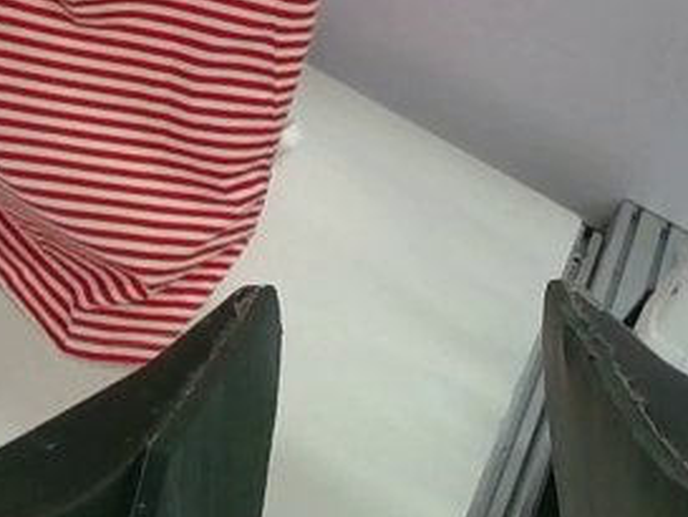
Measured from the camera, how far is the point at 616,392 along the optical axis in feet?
0.33

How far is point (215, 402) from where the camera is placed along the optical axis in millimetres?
105

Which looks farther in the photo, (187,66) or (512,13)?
(512,13)

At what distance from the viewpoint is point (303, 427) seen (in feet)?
2.09

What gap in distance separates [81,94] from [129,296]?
0.13 meters

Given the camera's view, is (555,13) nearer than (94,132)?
No

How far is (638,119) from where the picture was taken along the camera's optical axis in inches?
32.30

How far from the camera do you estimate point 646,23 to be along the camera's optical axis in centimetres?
76.5

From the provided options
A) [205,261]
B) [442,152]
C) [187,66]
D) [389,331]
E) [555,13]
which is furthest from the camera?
[442,152]

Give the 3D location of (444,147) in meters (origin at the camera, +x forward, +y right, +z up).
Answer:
(0.864, 0.089, 0.099)

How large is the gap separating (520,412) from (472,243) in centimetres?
15.6

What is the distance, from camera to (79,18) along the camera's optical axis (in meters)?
0.54

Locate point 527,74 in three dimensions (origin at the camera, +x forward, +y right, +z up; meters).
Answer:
(0.839, 0.160, 0.160)

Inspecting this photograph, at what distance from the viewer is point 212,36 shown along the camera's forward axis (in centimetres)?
52.6

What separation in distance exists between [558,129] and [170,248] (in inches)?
16.21

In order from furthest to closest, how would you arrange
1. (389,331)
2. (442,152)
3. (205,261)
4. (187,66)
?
(442,152) > (389,331) > (205,261) > (187,66)

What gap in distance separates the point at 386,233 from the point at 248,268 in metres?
0.12

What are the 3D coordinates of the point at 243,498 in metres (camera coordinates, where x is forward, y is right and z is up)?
(0.123, -0.012, -0.029)

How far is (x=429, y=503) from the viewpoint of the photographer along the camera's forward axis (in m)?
0.63

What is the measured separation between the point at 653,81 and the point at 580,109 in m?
0.07

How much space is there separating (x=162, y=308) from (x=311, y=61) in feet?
1.26

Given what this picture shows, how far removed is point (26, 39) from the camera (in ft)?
1.78
